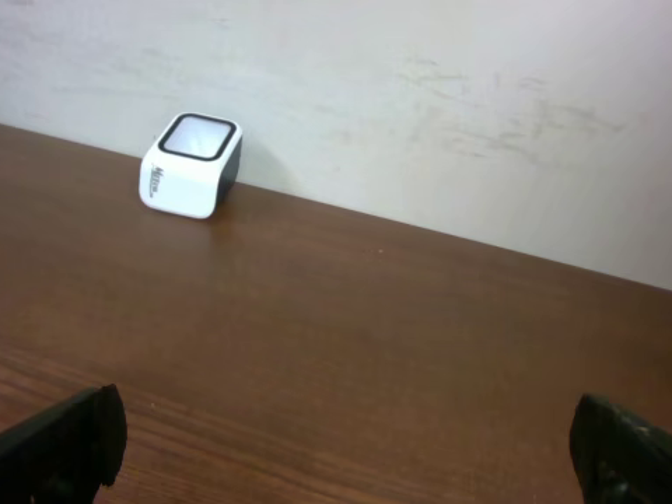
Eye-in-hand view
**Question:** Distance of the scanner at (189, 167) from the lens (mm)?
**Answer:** 504 mm

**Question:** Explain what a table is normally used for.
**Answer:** A table is normally used as a flat surface for putting things on.

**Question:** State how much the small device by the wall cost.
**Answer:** The photo can't show what the device cost, so I can't tell.

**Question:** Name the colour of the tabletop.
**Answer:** Dark brown

